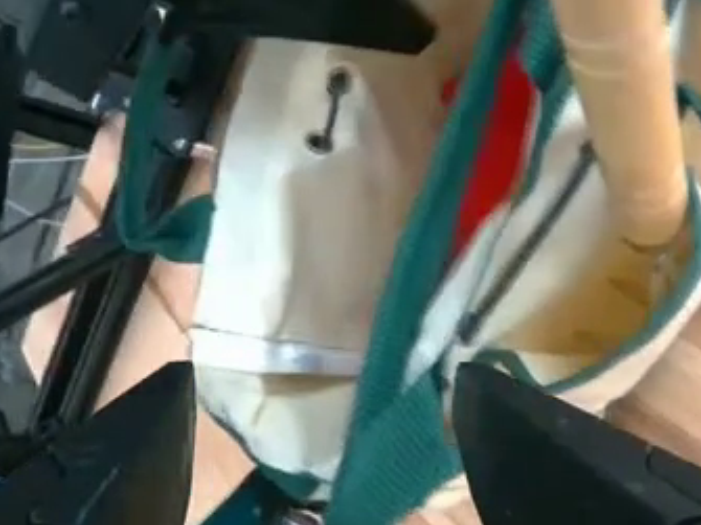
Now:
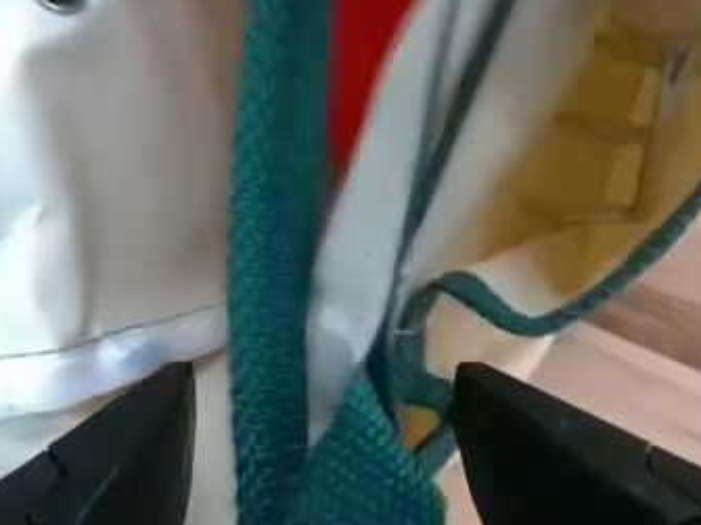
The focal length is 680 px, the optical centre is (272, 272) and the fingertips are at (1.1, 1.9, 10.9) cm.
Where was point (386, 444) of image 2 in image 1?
[439, 410]
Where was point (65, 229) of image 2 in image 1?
[286, 273]
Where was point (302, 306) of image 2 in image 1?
[410, 339]
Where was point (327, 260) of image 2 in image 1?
[429, 317]
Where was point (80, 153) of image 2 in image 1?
[304, 232]
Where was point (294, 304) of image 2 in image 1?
[406, 337]
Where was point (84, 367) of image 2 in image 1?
[273, 353]
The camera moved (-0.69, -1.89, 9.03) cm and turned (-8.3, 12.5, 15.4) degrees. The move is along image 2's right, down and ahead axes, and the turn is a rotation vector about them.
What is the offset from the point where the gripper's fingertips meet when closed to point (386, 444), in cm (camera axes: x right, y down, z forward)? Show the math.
Same point in image 1: (439, 410)
Lens distortion: small
Without the rotation = (439, 410) rotated by (8.3, -12.5, -15.4) degrees = (304, 280)
Shift in y = 280 - 444 = -164 px
Pixels from centre = 280 - 272 = 8 px
Depth = (focal length × move down - pixels from centre × move ahead) / shift = (680 × (-1.89) - 8 × 9.03) / (-164) = (-1285.2 - 72.24) / (-164) = -1357.44 / (-164) = 8.3 cm
Right of the camera = (x - centre x) × depth / focal length = (386 - 272) × 8.3 / 680 = 1.4 cm
Down from the camera = (y - centre y) × depth / focal length = (444 - 272) × 8.3 / 680 = 2.1 cm
Offset = (right, down, depth) - fingertips = (1.4, 2.1, 8.3) - (1.1, 1.9, 10.9) = (0.3, 0.2, -2.6) cm
Is that point where the fingertips would close? maybe
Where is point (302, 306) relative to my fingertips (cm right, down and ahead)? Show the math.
Same point in image 1: (410, 339)
Lens distortion: small
Without the rotation = (410, 339) rotated by (8.3, -12.5, -15.4) degrees = (261, 222)
Shift in y = 222 - 306 = -84 px
Pixels from centre = 222 - 272 = -50 px
Depth = (focal length × move down - pixels from centre × move ahead) / shift = (680 × (-1.89) - (-50) × 9.03) / (-84) = (-1285.2 - (-451.5)) / (-84) = -833.7 / (-84) = 9.9 cm
Right of the camera = (x - centre x) × depth / focal length = (302 - 272) × 9.9 / 680 = 0.4 cm
Down from the camera = (y - centre y) × depth / focal length = (306 - 272) × 9.9 / 680 = 0.5 cm
Offset = (right, down, depth) - fingertips = (0.4, 0.5, 9.9) - (1.1, 1.9, 10.9) = (-0.7, -1.4, -1.0) cm
Is that point where the fingertips would close? maybe
